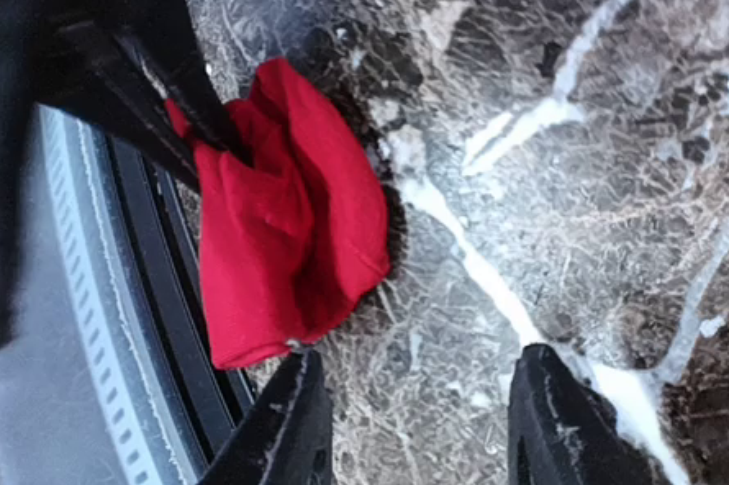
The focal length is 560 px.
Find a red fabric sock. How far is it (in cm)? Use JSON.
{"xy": [295, 218], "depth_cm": 14.9}
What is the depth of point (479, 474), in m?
0.126
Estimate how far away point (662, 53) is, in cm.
11.0
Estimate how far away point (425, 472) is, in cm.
13.5
